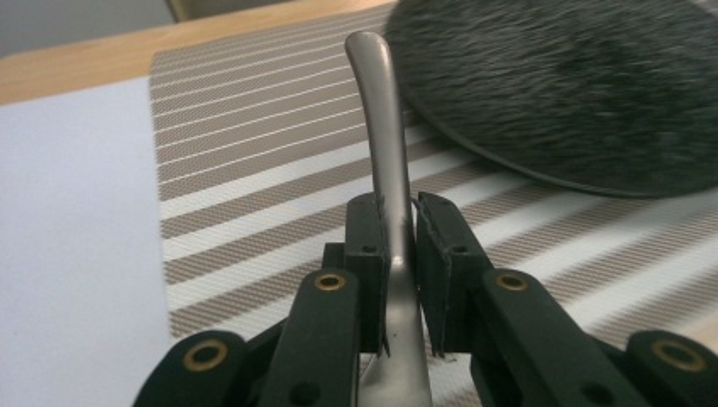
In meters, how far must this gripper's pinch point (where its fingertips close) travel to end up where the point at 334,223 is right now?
0.06

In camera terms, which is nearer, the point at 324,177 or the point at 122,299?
the point at 122,299

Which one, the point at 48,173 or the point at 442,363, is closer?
the point at 442,363

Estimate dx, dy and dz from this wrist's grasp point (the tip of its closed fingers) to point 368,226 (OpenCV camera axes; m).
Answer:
(-0.008, -0.002, -0.028)

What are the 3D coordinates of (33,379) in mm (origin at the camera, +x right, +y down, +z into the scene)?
(-117, 63, 131)

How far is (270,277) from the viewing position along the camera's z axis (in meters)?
0.15

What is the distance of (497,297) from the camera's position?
0.07 metres

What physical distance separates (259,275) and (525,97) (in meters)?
0.17

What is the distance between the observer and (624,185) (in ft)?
0.50

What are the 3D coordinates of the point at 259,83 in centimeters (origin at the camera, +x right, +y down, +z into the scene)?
(-6.1, -7.2, 22.4)

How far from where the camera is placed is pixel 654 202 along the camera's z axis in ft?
0.56

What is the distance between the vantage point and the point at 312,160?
0.19 meters

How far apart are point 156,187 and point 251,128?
5.7 cm

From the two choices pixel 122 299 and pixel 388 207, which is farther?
pixel 122 299

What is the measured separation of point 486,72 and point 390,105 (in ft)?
0.39

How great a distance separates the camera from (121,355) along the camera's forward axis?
135 mm

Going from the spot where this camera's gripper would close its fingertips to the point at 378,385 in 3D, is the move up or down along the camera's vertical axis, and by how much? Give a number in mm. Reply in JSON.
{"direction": "down", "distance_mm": 32}

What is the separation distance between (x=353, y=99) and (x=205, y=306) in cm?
13.5

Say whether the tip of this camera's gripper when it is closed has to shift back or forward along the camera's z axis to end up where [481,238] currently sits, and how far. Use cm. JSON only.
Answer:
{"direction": "forward", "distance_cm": 4.8}

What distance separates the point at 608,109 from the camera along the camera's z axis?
0.20 metres

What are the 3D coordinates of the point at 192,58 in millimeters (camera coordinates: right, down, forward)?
(-111, -95, 241)

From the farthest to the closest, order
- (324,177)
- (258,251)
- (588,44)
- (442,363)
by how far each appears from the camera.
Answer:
(588,44)
(324,177)
(258,251)
(442,363)

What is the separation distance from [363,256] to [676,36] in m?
0.27

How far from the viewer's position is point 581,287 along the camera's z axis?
14.8 centimetres

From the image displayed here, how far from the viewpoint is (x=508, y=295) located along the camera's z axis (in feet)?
0.21

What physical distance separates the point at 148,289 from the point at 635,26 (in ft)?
1.02

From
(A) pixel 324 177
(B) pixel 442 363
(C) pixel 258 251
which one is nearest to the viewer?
(B) pixel 442 363
